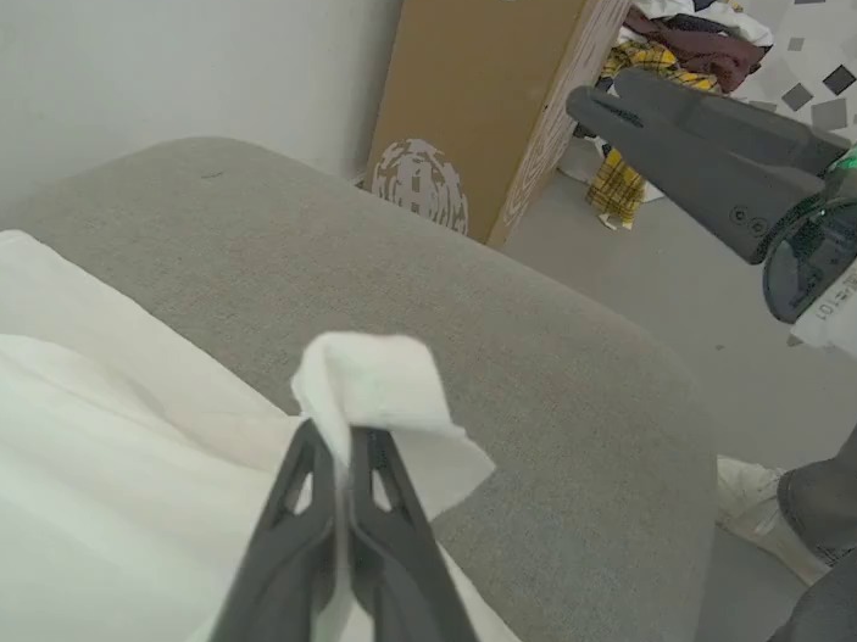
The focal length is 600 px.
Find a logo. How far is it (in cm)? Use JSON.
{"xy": [412, 172], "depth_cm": 105.8}
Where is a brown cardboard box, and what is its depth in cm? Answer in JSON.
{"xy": [461, 102], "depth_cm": 93.8}
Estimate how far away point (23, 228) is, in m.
0.35
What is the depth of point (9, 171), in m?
0.52
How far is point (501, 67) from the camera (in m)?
0.87
